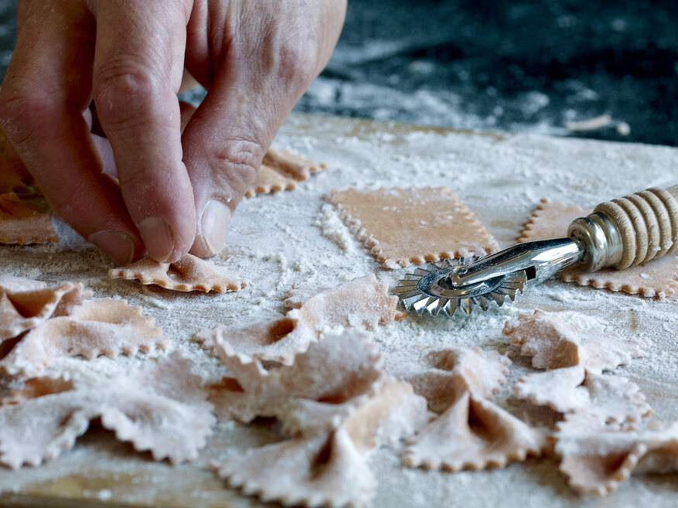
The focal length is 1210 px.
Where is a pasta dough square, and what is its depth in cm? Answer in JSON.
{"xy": [412, 224], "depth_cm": 37.2}
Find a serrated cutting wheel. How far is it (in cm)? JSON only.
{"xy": [452, 297], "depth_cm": 32.9}
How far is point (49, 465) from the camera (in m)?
0.274
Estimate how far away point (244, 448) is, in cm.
28.2
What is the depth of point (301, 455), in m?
0.273
